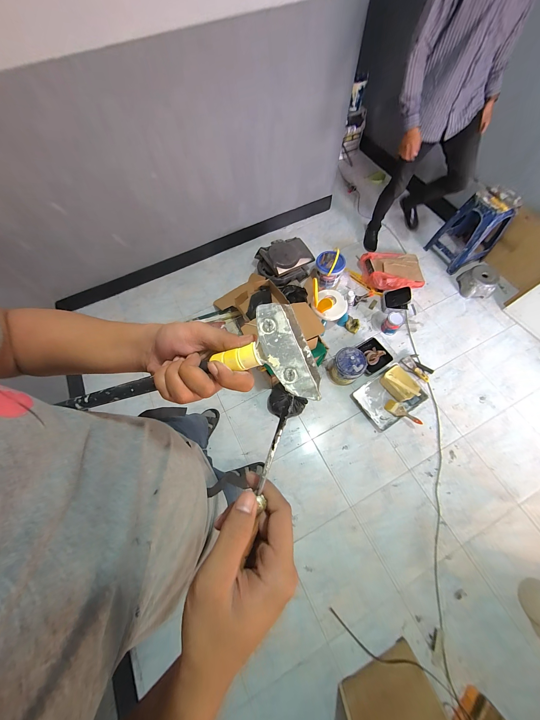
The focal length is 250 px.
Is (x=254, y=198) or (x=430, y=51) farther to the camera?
(x=254, y=198)

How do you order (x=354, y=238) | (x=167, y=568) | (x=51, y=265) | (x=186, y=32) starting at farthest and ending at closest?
(x=354, y=238), (x=51, y=265), (x=186, y=32), (x=167, y=568)

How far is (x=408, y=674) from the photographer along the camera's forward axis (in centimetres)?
100.8

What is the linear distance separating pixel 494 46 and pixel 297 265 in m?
1.35

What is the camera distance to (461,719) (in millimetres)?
1002

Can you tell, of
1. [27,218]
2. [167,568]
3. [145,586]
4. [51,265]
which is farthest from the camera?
[51,265]

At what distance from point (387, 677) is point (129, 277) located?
273.5 cm

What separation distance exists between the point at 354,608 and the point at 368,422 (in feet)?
3.09

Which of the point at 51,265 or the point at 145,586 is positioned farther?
the point at 51,265

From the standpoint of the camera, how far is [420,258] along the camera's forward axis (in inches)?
88.13

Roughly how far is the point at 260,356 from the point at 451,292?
7.776ft

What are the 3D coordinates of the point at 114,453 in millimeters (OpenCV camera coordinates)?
(-191, 115, 302)

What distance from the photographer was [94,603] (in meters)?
0.18

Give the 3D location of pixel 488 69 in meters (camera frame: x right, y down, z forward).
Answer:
(1.123, -1.494, 1.266)

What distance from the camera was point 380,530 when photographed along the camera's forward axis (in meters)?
1.37

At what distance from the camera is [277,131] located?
5.412ft

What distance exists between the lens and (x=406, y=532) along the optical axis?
53.38 inches

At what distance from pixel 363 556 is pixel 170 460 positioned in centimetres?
149.6

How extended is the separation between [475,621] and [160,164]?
3004 mm

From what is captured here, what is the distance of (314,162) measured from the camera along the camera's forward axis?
77.83 inches

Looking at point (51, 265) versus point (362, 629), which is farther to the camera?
point (51, 265)

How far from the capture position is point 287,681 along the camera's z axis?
3.810 feet

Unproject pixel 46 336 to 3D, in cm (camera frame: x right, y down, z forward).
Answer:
(-28.7, -3.0, 31.6)
